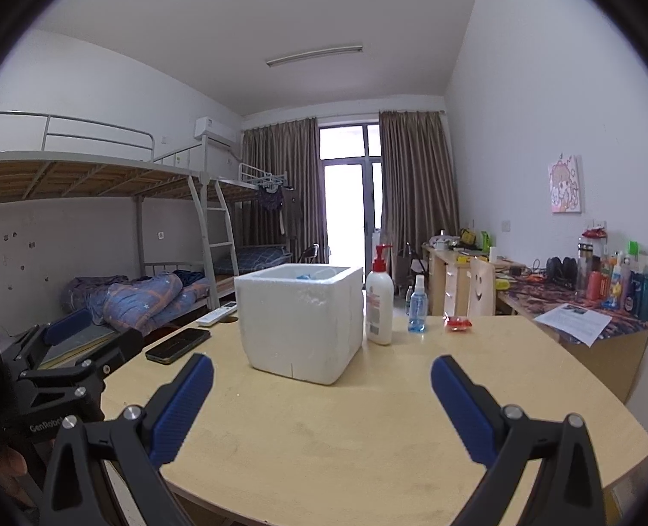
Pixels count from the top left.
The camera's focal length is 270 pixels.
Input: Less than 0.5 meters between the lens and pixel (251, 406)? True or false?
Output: True.
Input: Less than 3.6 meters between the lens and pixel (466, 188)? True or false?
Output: True.
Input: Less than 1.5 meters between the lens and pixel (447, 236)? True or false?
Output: False.
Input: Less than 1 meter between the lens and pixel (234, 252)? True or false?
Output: False.
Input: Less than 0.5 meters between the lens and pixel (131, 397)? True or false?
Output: True.
